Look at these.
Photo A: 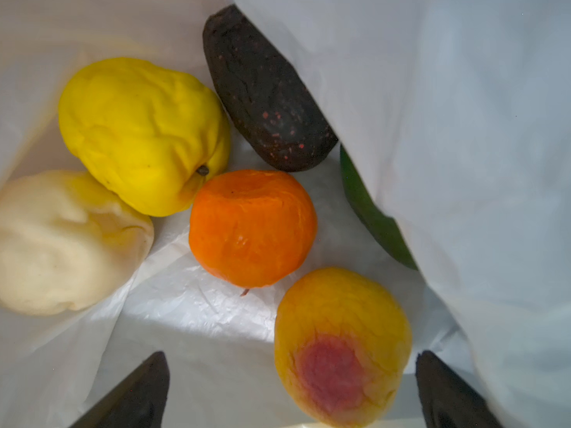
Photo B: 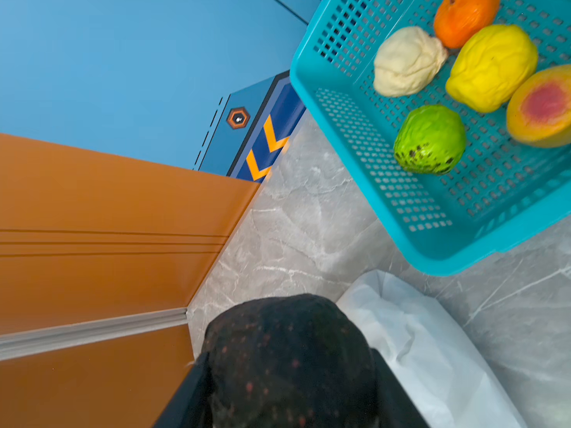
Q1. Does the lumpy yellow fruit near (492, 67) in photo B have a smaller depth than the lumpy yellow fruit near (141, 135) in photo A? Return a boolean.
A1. False

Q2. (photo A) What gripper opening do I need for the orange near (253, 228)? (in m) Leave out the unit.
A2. 0.059

